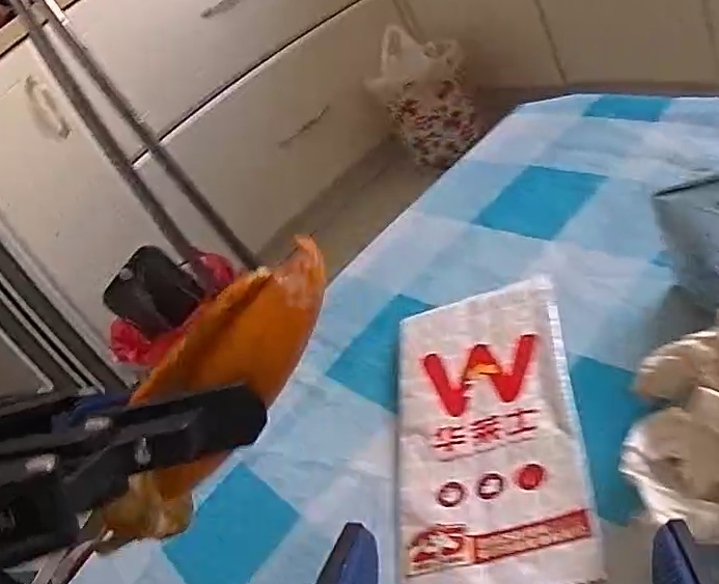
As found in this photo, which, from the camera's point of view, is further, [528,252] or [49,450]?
[528,252]

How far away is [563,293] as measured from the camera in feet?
0.880

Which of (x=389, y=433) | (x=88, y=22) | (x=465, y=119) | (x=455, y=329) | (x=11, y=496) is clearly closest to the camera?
(x=11, y=496)

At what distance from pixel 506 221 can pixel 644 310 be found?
0.109m

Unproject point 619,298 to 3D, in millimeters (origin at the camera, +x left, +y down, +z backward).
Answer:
(-107, 1, -249)

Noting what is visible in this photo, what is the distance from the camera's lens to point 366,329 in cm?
31.7

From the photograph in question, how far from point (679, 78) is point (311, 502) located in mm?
1170

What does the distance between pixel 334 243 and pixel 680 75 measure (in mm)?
803

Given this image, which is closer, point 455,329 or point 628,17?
point 455,329

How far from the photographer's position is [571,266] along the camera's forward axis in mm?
279

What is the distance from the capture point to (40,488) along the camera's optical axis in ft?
0.395

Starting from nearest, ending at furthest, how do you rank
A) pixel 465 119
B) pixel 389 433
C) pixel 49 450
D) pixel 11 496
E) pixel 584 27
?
1. pixel 11 496
2. pixel 49 450
3. pixel 389 433
4. pixel 584 27
5. pixel 465 119

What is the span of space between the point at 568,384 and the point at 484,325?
5.5 cm

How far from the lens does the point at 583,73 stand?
1254mm

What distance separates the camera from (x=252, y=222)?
1356 mm

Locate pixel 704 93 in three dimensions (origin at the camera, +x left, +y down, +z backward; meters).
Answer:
(-0.638, -0.408, -1.066)

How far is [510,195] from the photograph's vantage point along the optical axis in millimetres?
347

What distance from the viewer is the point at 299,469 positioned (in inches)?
10.45

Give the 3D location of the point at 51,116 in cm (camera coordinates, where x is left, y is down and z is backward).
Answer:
(58.0, -33.0, -105.2)

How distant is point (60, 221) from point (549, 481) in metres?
1.126

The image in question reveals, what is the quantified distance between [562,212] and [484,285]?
6.1 cm

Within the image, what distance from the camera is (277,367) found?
0.192 metres

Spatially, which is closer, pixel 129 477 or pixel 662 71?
pixel 129 477
